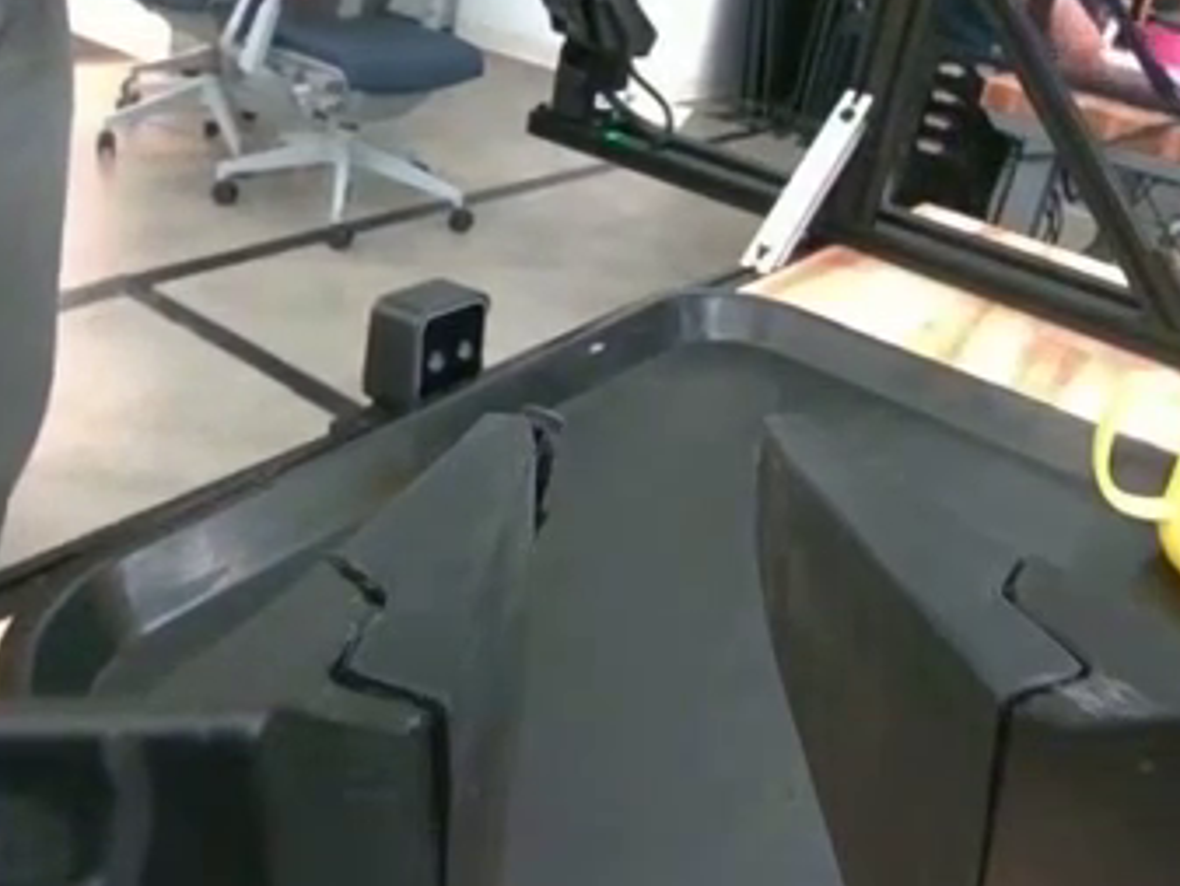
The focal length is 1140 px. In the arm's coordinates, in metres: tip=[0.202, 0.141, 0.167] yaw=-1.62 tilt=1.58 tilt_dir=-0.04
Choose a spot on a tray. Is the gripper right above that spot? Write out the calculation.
Tray: at (663, 824)
Where the gripper would land: below the picture
Offset right in the picture ≈ 0.038 m
Offset up in the picture ≈ 0.137 m
Picture right, in the arm's axes = (cos(yaw), sin(yaw)) = (cos(-1.62), sin(-1.62)) = (-0.049, -0.999)
Picture up, in the arm's axes = (-sin(yaw), cos(yaw)) = (0.999, -0.049)
Move = offset right × picture right + offset up × picture up = 0.038 × (-0.049, -0.999) + 0.137 × (0.999, -0.049) = (0.135, -0.045) m
Target = tip + move = (0.202, 0.141) + (0.135, -0.045) = (0.337, 0.096) m
Distance to move = √(0.135² + (-0.045)²) = 0.142 m
Lined up (within 0.02 m)? 0.142 ≥ 0.02, so no
